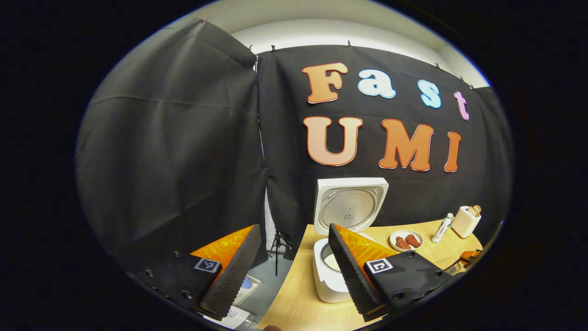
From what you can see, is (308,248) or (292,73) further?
(292,73)

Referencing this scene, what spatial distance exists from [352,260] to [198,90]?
0.67 m

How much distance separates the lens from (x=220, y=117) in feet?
1.78

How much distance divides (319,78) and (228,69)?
0.53m

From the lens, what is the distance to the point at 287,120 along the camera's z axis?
2.894 feet

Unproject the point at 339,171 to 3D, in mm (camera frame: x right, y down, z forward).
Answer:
(256, 32, 797)

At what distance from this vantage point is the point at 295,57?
747 mm

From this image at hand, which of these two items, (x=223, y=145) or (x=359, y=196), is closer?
(x=359, y=196)

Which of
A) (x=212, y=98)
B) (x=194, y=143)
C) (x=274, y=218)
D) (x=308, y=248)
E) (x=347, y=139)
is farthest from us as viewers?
(x=274, y=218)

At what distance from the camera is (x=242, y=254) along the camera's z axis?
9.2cm

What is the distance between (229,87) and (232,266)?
2.612 ft

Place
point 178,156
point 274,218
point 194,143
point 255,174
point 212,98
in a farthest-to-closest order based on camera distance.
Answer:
point 274,218 → point 255,174 → point 212,98 → point 194,143 → point 178,156

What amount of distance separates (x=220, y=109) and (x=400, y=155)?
94.0 cm

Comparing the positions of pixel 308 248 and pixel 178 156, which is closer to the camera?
pixel 178 156

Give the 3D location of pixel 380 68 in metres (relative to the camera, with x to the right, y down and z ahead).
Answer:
(0.535, -0.691, 0.594)

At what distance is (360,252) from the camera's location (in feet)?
0.28

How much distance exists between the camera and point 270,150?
920 millimetres

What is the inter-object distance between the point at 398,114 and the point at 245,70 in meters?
0.98

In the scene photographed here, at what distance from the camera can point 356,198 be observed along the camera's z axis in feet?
1.39

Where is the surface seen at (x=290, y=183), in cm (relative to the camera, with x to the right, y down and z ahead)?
(-2.6, 13.2, 97.3)

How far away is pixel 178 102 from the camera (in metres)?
0.33

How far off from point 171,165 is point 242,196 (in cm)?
44.8

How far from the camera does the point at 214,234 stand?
49.2 centimetres
